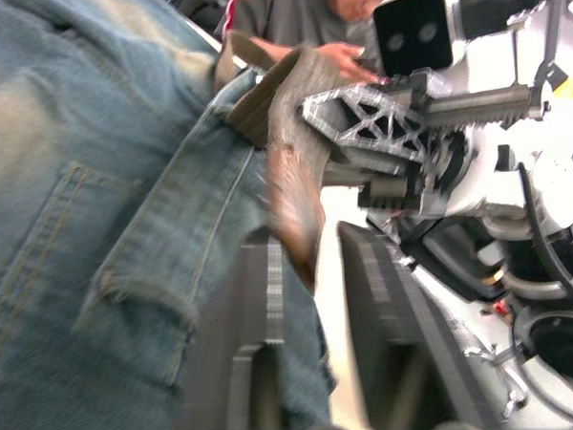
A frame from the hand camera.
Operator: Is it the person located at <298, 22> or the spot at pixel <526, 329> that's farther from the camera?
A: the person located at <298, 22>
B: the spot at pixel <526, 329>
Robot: A
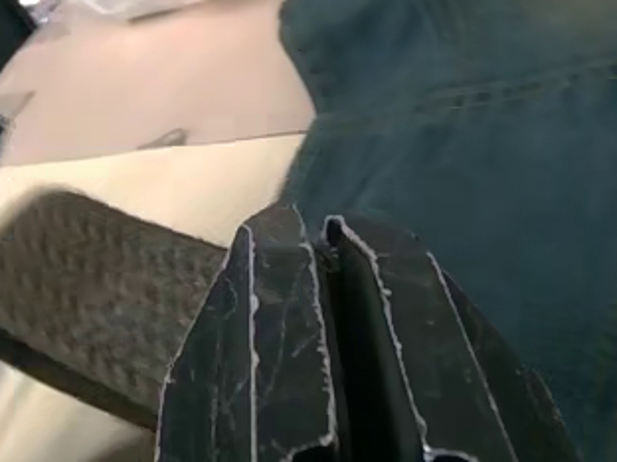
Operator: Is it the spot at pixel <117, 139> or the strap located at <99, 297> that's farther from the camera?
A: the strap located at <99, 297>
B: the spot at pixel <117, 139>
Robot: B
